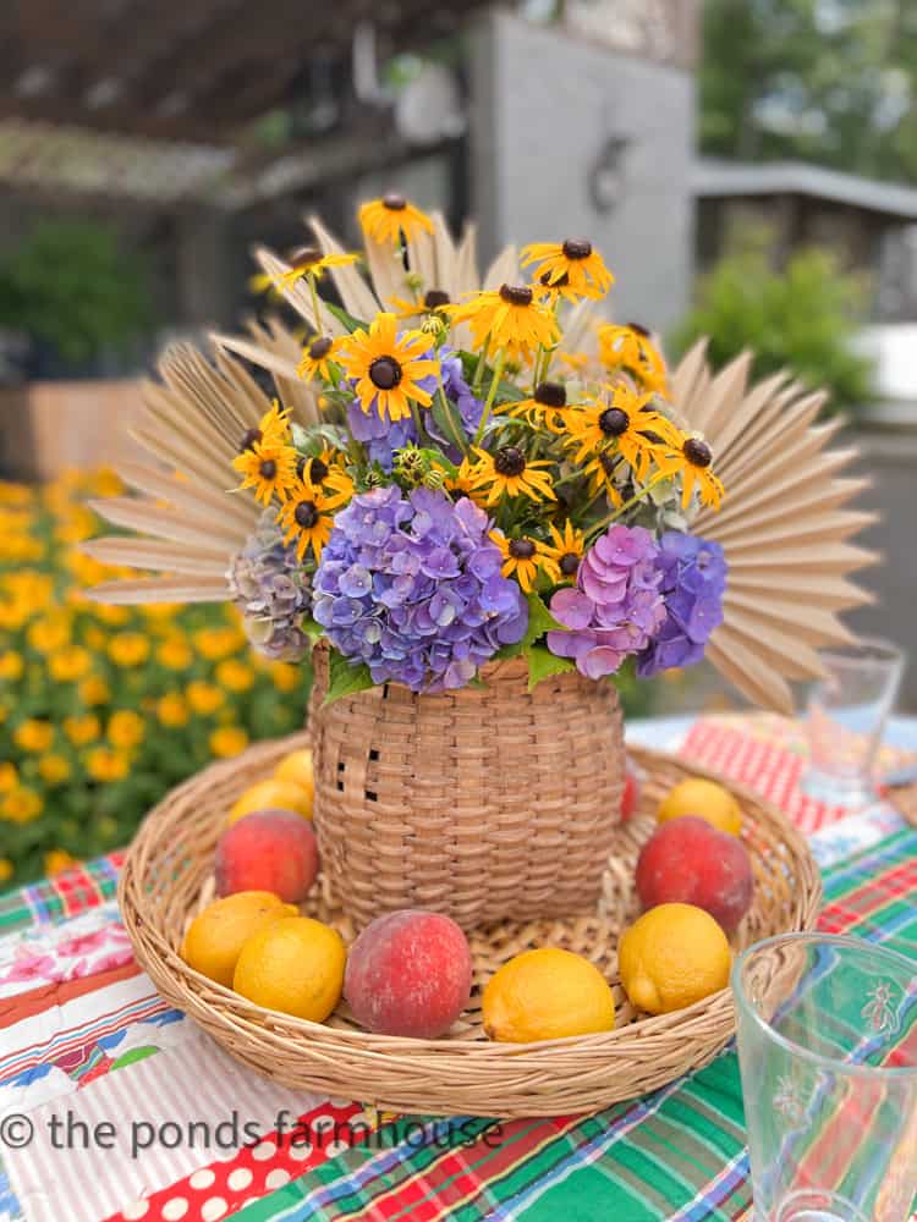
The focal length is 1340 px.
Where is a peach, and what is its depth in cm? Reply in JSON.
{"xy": [408, 974], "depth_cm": 68.8}
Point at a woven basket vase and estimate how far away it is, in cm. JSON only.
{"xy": [468, 796], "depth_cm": 73.9}
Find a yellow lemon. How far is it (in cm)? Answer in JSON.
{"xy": [547, 997], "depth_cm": 67.7}
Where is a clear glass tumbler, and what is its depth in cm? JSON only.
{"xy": [850, 719], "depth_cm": 103.9}
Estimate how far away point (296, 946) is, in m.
0.705
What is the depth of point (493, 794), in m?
0.743
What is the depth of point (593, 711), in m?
0.766
